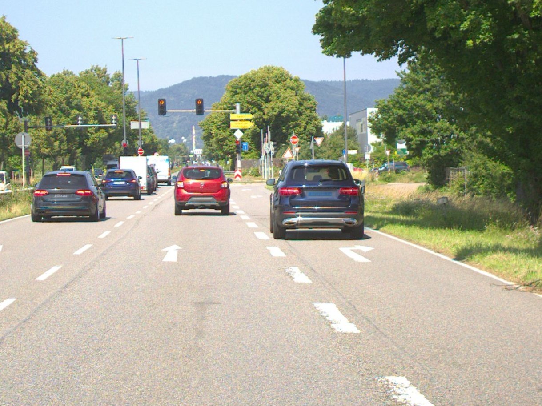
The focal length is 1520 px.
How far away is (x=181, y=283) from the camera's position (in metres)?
19.5

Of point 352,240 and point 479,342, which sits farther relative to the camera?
point 352,240

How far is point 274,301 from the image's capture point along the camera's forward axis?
17.2m

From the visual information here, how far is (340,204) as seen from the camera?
30.3m

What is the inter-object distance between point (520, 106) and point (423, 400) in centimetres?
2328

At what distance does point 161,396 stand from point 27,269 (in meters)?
12.1

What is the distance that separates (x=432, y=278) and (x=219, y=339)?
24.9ft

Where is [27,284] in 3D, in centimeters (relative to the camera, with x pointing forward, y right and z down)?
(1929, -309, 104)

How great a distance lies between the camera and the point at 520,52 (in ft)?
111

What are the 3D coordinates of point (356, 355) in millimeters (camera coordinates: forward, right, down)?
(12393, 694, 1227)

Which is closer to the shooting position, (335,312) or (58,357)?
(58,357)

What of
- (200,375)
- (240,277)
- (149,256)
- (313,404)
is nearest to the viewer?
(313,404)

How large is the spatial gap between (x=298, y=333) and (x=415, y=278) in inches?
263

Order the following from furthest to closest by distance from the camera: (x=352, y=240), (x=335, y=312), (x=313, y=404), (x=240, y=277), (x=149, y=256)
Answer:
1. (x=352, y=240)
2. (x=149, y=256)
3. (x=240, y=277)
4. (x=335, y=312)
5. (x=313, y=404)

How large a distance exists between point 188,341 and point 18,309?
3.38 meters

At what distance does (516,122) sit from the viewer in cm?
3354

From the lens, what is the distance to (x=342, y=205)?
3022 cm

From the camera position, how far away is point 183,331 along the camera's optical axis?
46.0 feet

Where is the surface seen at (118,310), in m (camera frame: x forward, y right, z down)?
(15.86, -1.59, 1.11)

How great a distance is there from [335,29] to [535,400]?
26.7 meters

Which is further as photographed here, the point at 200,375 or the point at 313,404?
the point at 200,375

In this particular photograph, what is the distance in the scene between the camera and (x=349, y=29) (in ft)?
118

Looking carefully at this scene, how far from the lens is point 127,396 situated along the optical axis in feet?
32.8
